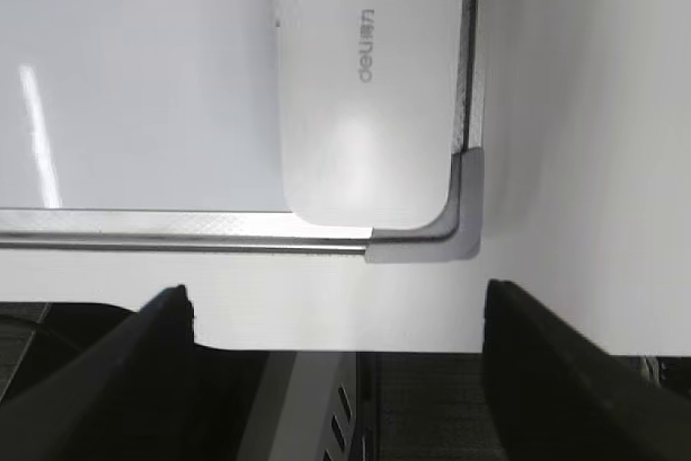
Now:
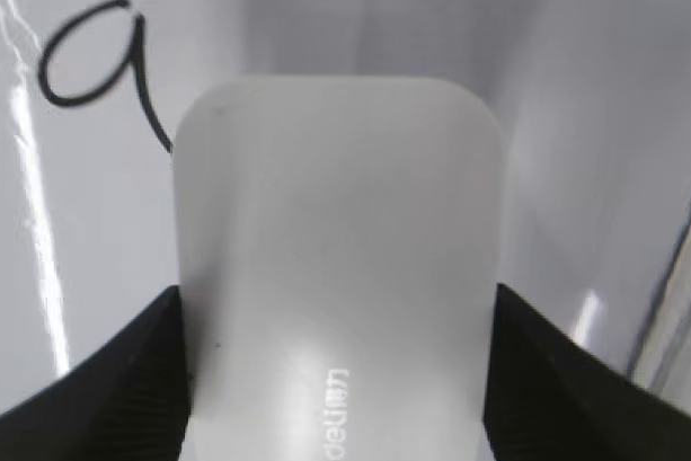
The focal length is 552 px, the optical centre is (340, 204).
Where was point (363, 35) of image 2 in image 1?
out of view
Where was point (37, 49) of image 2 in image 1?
out of view
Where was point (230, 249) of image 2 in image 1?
out of view
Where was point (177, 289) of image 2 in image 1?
on the gripper
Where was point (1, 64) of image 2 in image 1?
out of view
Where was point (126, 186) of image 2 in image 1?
out of view
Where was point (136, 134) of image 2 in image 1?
out of view
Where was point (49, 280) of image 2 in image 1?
out of view
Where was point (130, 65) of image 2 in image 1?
out of view
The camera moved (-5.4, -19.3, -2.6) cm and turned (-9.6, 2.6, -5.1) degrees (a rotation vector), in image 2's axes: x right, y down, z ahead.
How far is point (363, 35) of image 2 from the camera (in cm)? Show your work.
Same point in image 1: out of view, so can't triangulate
Estimated depth ~ 17.5 cm
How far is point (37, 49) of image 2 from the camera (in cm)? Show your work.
Same point in image 1: out of view, so can't triangulate
Estimated depth ~ 18.3 cm
